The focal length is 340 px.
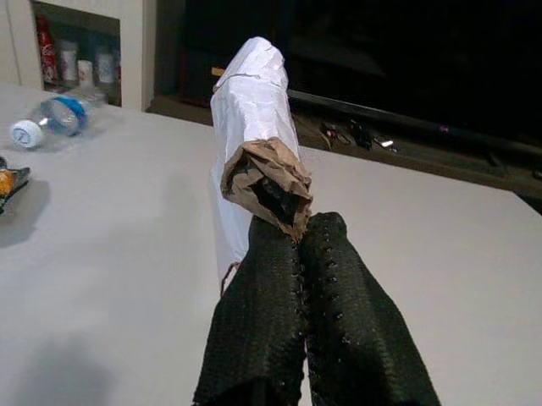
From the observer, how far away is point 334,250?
2.86 inches

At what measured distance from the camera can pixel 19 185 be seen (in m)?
0.320

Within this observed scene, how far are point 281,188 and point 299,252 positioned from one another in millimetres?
16

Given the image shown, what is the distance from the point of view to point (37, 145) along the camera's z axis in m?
0.405

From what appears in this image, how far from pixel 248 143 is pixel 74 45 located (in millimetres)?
1094

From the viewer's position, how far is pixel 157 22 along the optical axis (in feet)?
2.969

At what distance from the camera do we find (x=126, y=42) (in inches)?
34.15

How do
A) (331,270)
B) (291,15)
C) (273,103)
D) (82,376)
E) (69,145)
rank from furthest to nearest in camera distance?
1. (291,15)
2. (69,145)
3. (82,376)
4. (273,103)
5. (331,270)

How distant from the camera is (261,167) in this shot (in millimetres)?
85

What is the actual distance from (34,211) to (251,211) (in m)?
0.306

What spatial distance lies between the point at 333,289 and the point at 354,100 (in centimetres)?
101.1

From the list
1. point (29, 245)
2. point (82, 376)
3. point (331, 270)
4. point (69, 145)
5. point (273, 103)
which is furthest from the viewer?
point (69, 145)

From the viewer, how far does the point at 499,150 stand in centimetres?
101.0

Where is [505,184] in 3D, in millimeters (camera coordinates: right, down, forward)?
(603, -41, 881)

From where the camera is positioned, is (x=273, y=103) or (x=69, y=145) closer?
(x=273, y=103)

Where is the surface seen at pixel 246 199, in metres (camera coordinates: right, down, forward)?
(-0.006, 0.000, 0.088)

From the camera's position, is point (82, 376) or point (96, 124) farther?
point (96, 124)

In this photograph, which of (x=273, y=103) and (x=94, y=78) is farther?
(x=94, y=78)

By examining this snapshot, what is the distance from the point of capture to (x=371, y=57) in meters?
0.931

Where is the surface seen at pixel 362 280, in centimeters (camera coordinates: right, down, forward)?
(1.8, 1.5, 6.6)

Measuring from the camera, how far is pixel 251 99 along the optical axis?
0.131 m

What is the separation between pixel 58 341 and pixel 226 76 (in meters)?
0.197

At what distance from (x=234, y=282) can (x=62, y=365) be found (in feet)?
0.662
